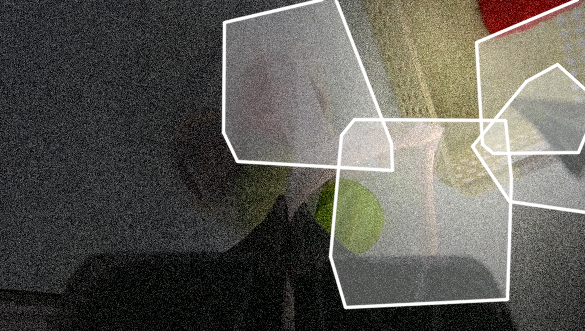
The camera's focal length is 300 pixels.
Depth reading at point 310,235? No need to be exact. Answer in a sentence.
In this image, the depth of point 310,235 is roughly 9 cm.
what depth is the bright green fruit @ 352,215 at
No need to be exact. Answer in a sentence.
From the lens, the bright green fruit @ 352,215 is about 22 cm away.
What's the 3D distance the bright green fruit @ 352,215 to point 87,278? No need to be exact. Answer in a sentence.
The distance separating the bright green fruit @ 352,215 and point 87,278 is roughly 20 cm.
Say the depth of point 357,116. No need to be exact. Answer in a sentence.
From the viewpoint of this photo, point 357,116 is 33 cm away.
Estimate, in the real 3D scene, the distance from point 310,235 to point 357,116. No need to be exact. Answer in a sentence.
The straight-line distance between point 310,235 and point 357,116 is 26 cm.
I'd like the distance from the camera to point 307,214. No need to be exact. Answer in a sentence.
Along the camera's viewing axis, point 307,214 is 12 cm out.
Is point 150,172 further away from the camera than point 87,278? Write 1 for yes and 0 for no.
1
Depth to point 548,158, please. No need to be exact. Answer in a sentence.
The distance between the lens and point 548,158 is 27 cm.
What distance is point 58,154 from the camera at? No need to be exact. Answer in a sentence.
The distance between the lens and point 58,154 is 31 cm.
